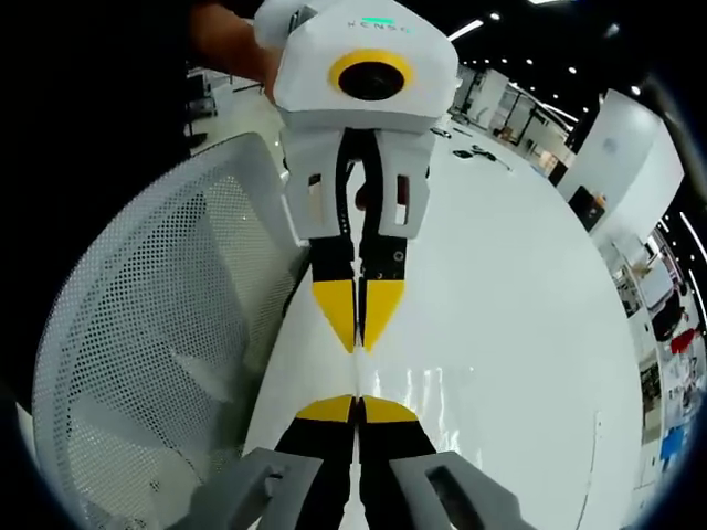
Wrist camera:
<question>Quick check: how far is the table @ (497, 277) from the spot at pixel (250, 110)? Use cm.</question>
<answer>roughly 393.5 cm</answer>
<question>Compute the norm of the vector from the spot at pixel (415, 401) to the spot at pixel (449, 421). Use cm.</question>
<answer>roughly 4.7 cm</answer>
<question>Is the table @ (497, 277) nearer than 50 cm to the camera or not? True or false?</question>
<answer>true</answer>
